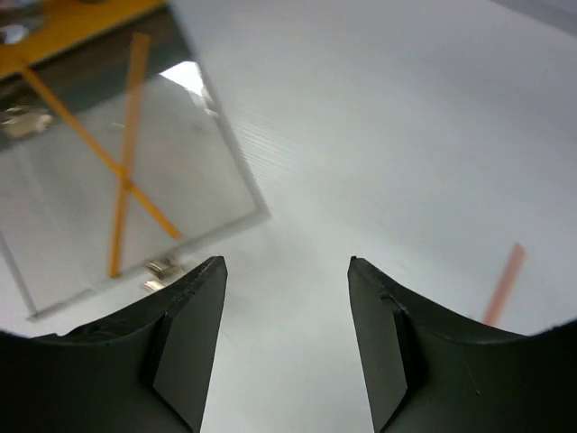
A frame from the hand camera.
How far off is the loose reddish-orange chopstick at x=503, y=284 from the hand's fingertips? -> 29.4 cm
